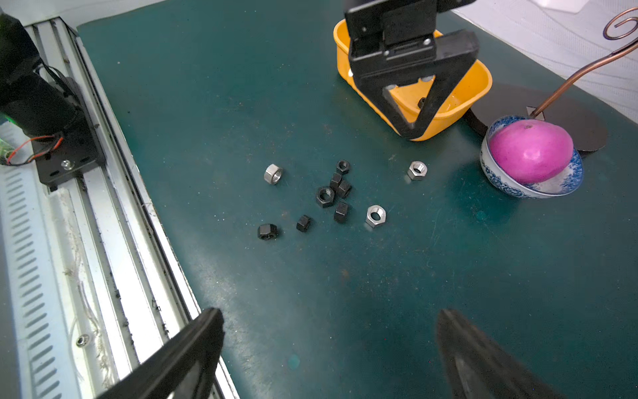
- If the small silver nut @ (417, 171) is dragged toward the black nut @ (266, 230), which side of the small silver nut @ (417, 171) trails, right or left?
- Right.
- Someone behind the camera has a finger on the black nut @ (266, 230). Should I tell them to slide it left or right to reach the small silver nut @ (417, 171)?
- Right.
